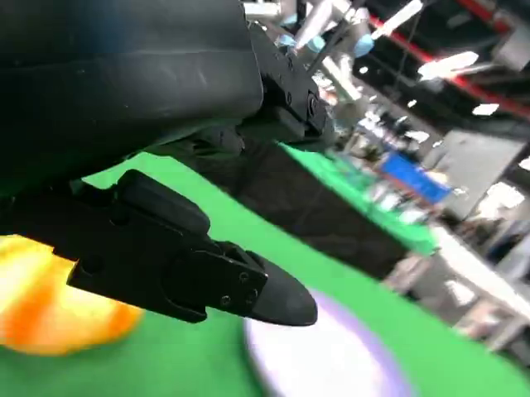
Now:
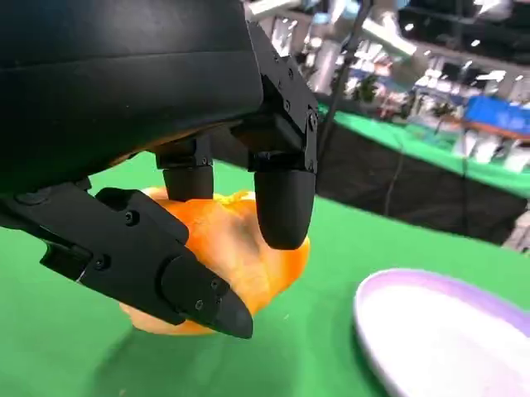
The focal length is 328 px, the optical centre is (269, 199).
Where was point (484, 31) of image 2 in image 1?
[421, 95]
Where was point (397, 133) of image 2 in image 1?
[324, 165]
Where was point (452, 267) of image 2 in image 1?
[330, 291]
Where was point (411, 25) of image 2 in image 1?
[366, 69]
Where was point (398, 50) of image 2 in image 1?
[345, 92]
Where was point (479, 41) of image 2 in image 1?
[414, 102]
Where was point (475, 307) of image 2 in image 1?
[335, 324]
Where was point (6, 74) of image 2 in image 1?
on the gripper
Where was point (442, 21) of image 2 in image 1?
[391, 75]
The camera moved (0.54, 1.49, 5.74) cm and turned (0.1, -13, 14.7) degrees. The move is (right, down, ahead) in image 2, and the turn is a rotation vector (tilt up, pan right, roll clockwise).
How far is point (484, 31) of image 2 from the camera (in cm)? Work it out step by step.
Match in image 1: (421, 95)
Lens distortion: small
Without the rotation = (421, 95) rotated by (-0.1, 13, -14.7) degrees = (485, 31)
Parallax in x = 485 - 484 = 1 px, too small to triangulate
Depth by eye ~ 515.5 cm
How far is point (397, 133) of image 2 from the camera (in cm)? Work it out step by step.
Match in image 1: (324, 165)
Lens distortion: small
Without the rotation = (324, 165) rotated by (-0.1, 13, -14.7) degrees = (393, 140)
Parallax in y = 140 - 133 = 7 px, too small to triangulate
Depth by eye ~ 102.5 cm
